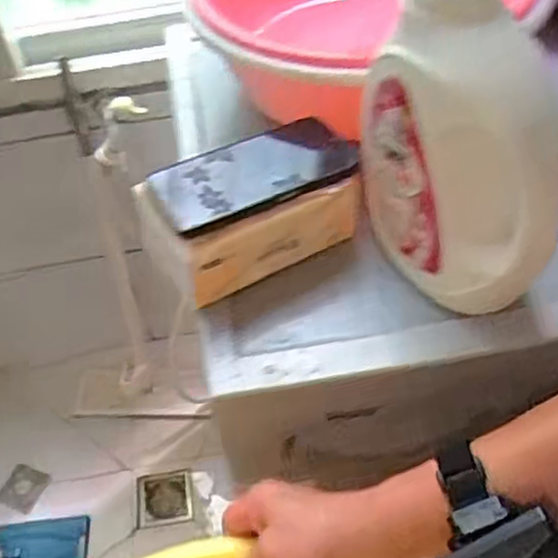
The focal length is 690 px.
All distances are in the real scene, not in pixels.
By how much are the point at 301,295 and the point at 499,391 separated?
0.563 ft

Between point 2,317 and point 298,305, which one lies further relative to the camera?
point 2,317

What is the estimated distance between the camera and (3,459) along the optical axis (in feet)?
4.659

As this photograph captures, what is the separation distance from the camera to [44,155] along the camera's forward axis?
120.5 cm

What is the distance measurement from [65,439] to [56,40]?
0.805 metres

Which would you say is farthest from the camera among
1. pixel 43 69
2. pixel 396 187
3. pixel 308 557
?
pixel 43 69

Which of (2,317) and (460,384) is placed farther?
(2,317)

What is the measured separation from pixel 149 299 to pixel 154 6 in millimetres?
648

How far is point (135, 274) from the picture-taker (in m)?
1.442

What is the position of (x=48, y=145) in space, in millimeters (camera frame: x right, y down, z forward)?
(-397, -230, 1177)

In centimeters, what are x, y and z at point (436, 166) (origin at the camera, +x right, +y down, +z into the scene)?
(10.3, -7.4, 44.7)

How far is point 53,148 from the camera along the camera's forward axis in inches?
46.82

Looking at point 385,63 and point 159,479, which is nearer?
point 385,63

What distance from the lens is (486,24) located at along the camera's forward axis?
416 mm

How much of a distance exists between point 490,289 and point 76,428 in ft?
3.825

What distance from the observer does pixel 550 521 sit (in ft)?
1.256

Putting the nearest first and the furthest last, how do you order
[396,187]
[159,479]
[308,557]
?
[308,557] < [396,187] < [159,479]

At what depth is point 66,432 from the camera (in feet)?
4.789

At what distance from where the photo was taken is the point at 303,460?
1.839 ft

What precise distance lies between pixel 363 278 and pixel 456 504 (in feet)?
0.673

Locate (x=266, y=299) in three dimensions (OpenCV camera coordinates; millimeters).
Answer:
(-10, 17, 566)

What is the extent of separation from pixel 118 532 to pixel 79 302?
463 mm

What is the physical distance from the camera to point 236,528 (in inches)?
19.04
